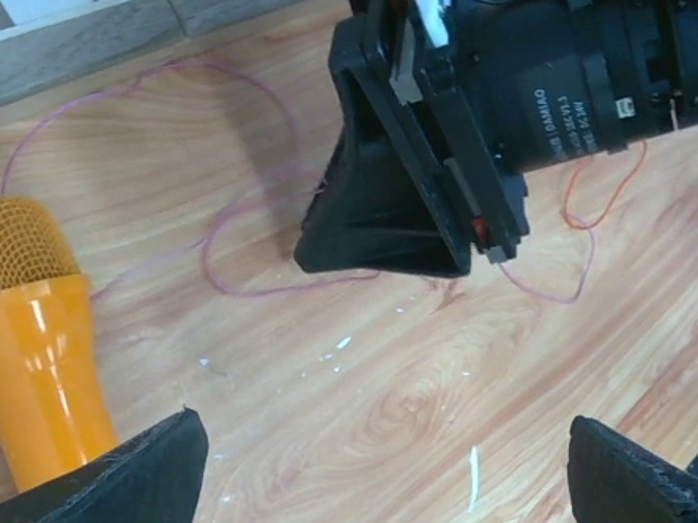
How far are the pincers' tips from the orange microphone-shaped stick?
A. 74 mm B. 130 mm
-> B
